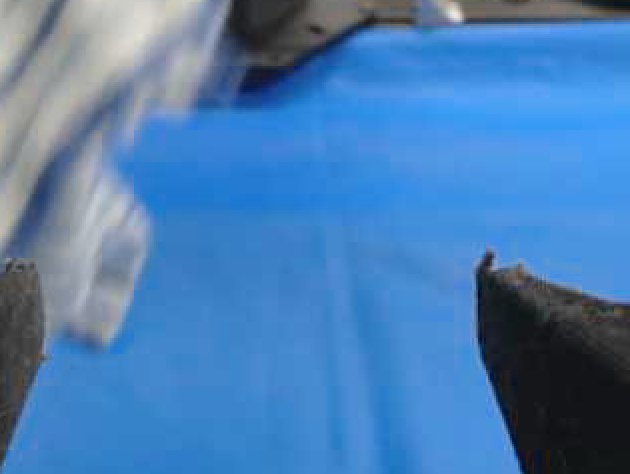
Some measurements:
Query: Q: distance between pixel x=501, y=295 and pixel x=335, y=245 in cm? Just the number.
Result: 46.4
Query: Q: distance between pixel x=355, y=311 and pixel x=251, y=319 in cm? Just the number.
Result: 4.8
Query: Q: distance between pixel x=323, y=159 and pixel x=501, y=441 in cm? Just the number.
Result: 21.4
